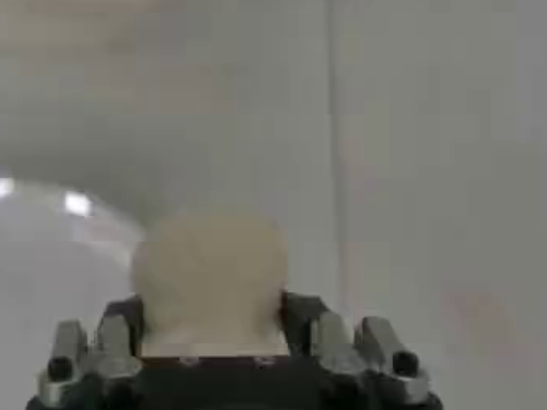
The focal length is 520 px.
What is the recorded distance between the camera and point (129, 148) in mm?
410

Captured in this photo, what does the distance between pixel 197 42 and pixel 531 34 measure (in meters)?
0.252

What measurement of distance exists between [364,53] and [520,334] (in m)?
0.265

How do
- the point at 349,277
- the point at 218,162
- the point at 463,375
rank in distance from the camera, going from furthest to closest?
the point at 349,277 > the point at 218,162 > the point at 463,375

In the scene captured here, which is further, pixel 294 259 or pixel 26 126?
pixel 294 259

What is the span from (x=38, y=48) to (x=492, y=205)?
354 millimetres

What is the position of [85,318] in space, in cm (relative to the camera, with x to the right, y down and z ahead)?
(-14.1, 8.5, 37.4)

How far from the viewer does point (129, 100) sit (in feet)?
1.359

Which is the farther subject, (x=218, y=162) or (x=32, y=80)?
(x=218, y=162)

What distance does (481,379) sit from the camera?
388mm

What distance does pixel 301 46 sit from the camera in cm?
50.4

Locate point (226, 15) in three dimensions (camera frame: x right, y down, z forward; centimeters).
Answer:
(-4.4, -17.4, 46.8)

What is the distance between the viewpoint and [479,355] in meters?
0.389

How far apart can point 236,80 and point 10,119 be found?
0.651 feet

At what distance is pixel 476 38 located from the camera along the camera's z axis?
393 millimetres

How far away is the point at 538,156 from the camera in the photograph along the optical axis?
1.167 ft

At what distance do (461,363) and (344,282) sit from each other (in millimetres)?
127

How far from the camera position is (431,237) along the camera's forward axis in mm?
425

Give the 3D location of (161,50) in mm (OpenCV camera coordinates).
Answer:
(-97, -133, 433)

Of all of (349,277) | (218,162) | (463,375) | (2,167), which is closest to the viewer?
(2,167)

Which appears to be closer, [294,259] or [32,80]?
[32,80]

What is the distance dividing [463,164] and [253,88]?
0.187 meters

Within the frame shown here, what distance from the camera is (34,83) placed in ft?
1.237
